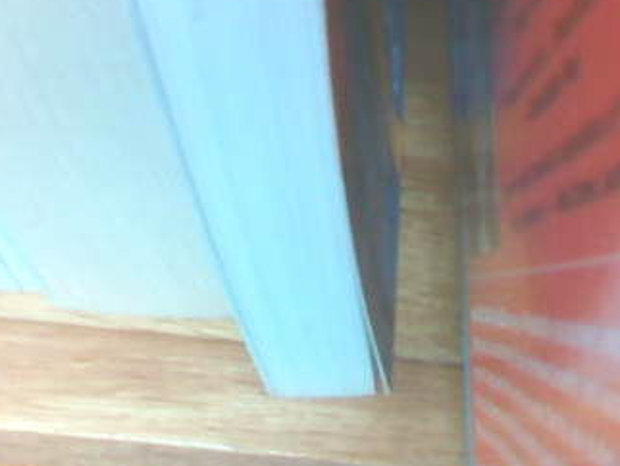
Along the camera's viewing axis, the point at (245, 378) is 0.188 metres out.
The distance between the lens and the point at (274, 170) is 0.131 metres.
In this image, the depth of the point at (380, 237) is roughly 0.175 metres.
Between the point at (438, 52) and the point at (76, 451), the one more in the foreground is the point at (76, 451).
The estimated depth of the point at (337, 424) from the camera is 0.185 metres.
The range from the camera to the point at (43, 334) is 0.190 metres.
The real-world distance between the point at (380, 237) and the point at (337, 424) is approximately 0.032 metres.
